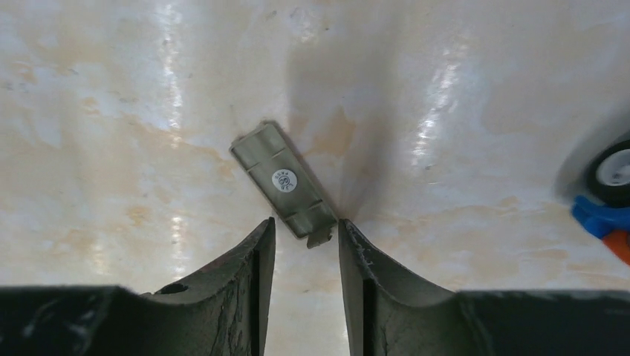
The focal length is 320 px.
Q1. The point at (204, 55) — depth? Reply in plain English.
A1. Approximately 122 millimeters.

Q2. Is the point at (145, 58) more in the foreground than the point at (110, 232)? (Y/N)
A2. Y

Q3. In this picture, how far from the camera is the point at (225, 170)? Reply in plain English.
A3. 145 millimeters from the camera.

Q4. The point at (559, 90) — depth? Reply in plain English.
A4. Maybe 111 millimeters.

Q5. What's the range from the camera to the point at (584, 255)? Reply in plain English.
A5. About 141 millimeters.

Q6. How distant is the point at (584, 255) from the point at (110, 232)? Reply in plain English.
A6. roughly 235 millimeters

